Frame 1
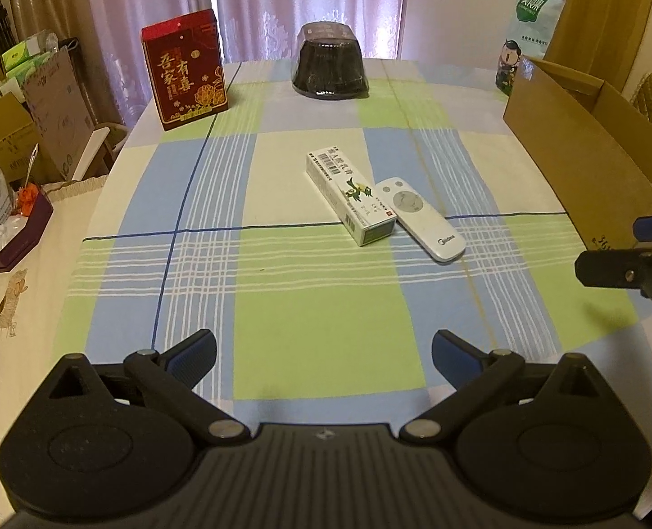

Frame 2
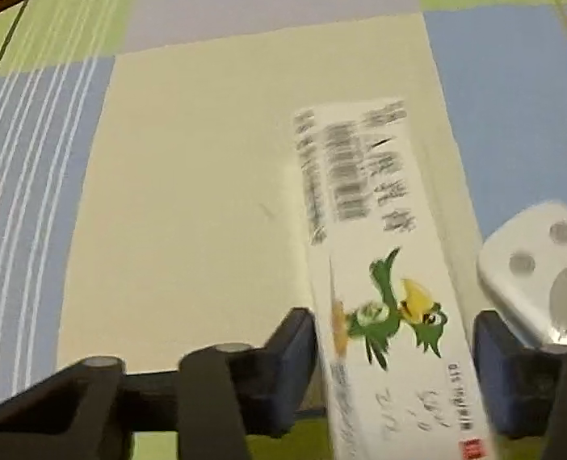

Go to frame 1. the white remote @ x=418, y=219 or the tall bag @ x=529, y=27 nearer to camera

white remote

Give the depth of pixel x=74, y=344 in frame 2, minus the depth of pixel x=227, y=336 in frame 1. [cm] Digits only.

-7.0

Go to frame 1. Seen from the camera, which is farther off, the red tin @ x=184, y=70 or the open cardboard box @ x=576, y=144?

red tin

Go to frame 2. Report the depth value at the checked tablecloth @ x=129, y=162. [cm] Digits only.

23.1

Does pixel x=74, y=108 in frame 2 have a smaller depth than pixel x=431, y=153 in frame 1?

Yes

